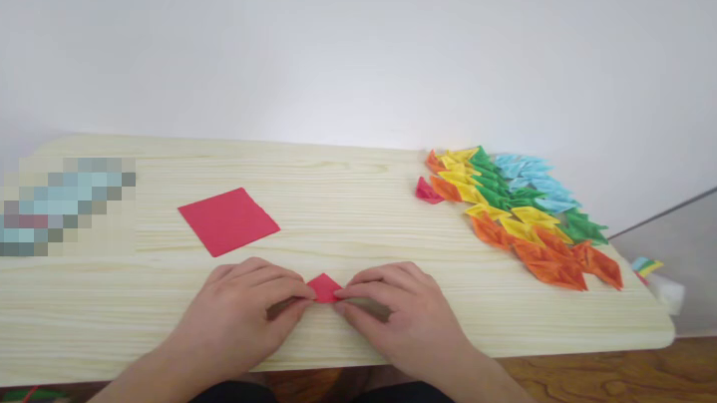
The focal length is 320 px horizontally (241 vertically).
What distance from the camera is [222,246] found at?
1.158 ft

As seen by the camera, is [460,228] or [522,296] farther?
[460,228]

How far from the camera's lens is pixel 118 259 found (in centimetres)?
31.8

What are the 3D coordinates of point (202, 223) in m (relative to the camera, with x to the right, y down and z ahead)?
(-0.185, 0.035, 0.364)

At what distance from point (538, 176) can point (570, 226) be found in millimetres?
126

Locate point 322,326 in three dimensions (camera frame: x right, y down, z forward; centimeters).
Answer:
(-3.6, 16.3, 31.2)

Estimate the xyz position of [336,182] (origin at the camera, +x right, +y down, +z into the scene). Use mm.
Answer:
(-33, -37, 460)

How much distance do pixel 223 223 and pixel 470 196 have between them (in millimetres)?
345

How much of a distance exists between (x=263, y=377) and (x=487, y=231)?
16.29 inches

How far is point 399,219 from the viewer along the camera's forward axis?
0.432 m

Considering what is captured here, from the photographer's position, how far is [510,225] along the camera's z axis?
1.479 ft

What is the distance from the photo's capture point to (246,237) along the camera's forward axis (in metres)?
0.367

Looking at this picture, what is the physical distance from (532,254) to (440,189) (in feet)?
0.538

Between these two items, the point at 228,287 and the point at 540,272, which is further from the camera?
the point at 540,272

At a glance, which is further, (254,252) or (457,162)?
(457,162)

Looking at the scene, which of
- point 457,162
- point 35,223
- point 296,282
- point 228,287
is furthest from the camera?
point 457,162

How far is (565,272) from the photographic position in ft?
1.335

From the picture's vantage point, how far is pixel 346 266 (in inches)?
14.27

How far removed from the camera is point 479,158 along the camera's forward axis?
0.549 metres

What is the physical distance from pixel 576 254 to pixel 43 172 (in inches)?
26.07

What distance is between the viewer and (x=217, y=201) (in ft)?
1.287

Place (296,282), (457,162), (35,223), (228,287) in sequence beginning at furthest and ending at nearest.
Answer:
(457,162), (35,223), (296,282), (228,287)

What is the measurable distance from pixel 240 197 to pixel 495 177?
15.27 inches
